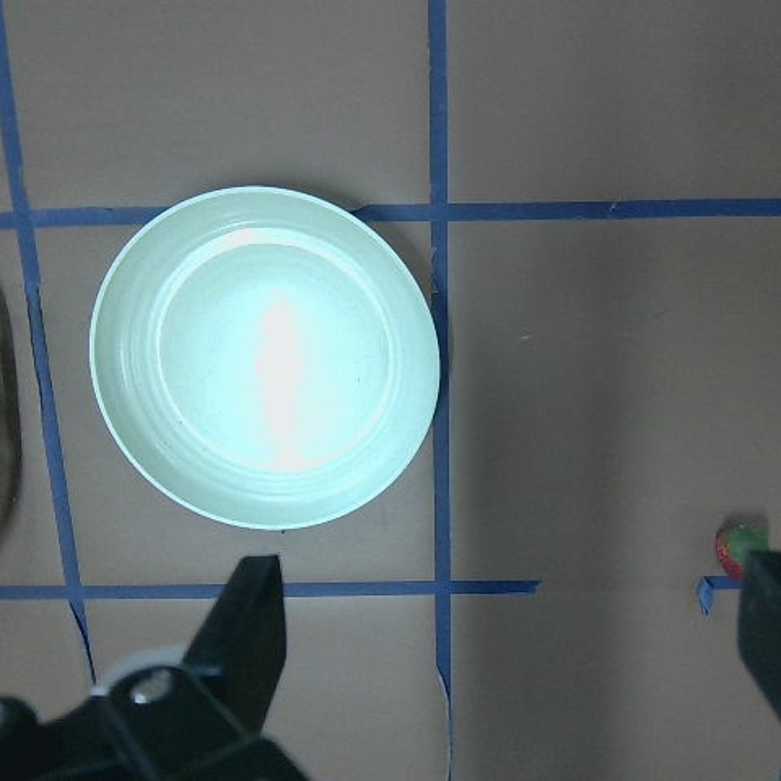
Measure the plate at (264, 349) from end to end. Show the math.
Physical size ≈ 19.7 cm
Edges: (90, 357), (438, 357)
Size in the image = 438 - 90 = 348 px
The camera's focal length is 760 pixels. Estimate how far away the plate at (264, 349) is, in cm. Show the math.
Depth = focal length × physical size / size in the image = 760 × 19.7 / 348 = 43.0 cm
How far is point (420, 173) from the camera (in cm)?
43.0
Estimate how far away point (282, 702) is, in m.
0.512
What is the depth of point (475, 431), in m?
0.467
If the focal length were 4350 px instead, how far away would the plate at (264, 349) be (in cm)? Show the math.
Depth = focal length × physical size / size in the image = 4350 × 19.7 / 348 = 246.2 cm
